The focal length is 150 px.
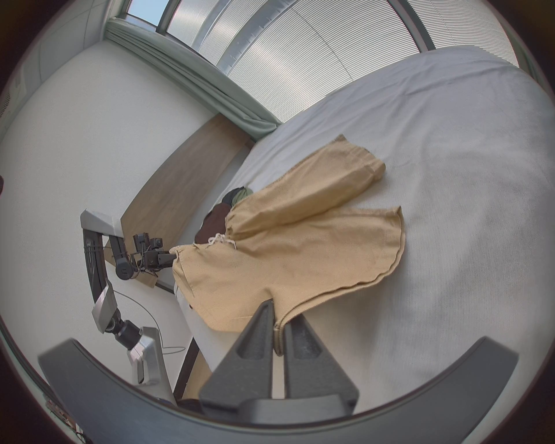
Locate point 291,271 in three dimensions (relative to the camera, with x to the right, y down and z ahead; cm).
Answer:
(2.4, 7.8, 23.1)

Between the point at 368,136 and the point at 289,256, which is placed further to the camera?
the point at 368,136

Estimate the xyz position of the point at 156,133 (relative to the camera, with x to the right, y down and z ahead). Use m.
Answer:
(-0.909, -0.671, 0.838)

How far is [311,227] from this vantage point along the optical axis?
0.858 feet

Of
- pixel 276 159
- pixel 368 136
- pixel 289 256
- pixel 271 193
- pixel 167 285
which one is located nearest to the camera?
pixel 289 256

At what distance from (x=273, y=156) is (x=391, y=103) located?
52.6 centimetres

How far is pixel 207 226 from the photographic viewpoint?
1.991 ft

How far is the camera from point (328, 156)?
33.7 cm

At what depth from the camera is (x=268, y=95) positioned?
3.298 feet

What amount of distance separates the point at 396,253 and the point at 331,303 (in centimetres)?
10.1

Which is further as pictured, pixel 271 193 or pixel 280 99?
pixel 280 99

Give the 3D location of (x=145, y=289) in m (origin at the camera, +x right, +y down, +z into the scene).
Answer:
(-0.849, 0.433, 0.718)

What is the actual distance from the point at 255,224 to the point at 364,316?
0.272 m

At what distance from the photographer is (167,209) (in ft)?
2.788

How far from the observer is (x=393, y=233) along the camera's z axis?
151 millimetres

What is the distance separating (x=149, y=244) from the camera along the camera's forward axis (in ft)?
1.199

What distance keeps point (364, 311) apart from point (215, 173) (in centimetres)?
123.5

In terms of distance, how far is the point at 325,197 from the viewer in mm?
250

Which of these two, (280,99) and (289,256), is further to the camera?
(280,99)

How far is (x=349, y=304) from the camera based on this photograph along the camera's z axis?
158mm

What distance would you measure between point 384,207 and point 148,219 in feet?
3.692

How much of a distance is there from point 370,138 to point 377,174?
156mm

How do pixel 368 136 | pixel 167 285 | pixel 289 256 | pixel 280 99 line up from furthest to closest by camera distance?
pixel 280 99, pixel 167 285, pixel 368 136, pixel 289 256
